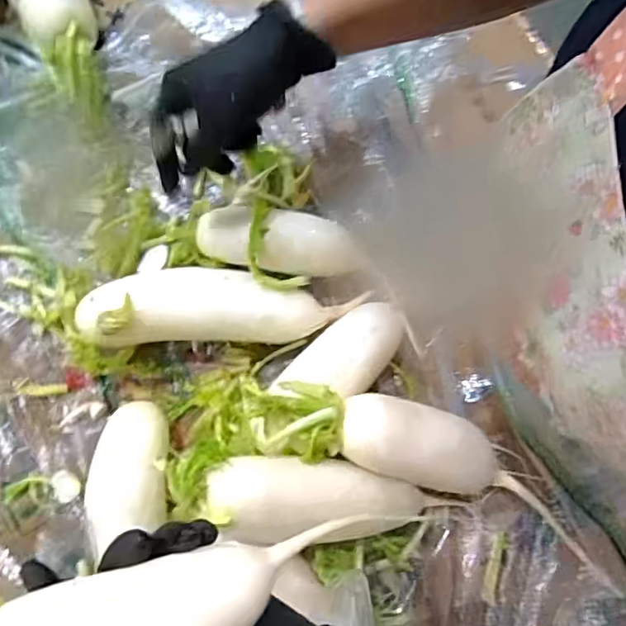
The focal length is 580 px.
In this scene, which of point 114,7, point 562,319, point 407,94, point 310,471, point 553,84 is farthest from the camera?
point 114,7

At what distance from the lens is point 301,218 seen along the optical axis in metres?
0.475

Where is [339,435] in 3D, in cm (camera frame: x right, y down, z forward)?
(1.9, 8.9, 42.7)

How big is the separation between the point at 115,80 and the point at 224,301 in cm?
23.2

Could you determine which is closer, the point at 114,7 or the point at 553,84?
the point at 553,84

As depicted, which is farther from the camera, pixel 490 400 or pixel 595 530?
pixel 490 400

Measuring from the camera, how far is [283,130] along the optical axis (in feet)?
1.682

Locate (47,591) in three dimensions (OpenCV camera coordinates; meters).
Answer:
(-0.117, 0.122, 0.257)

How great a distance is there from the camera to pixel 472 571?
0.489 m

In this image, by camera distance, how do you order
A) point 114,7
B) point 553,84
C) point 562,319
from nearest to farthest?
point 553,84 → point 562,319 → point 114,7

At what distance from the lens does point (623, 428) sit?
252mm

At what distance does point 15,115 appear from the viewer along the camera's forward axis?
526 mm

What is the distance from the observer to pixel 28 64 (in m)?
0.528

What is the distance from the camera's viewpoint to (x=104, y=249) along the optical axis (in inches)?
20.18

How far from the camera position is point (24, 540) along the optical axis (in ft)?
1.639

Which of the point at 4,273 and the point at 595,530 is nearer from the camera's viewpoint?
the point at 595,530

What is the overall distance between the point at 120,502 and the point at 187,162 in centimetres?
25.4

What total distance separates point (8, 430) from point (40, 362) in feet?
0.214

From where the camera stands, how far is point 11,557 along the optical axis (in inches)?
19.66

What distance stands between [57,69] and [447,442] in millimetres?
430

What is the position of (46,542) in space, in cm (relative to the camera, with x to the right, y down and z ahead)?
(-22.6, 19.5, 49.6)

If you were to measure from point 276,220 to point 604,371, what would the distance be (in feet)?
0.919

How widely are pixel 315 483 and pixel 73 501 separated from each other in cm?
22.5
